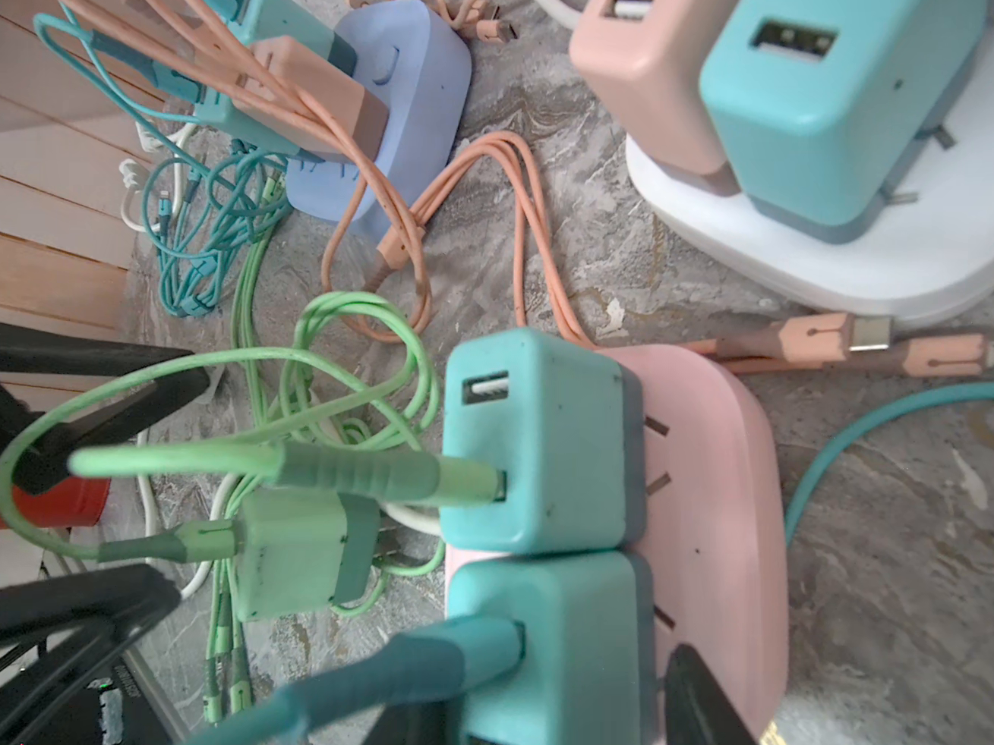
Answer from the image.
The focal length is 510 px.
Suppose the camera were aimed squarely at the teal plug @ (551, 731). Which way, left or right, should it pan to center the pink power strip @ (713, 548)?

right

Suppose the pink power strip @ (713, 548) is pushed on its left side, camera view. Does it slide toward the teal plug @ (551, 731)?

no

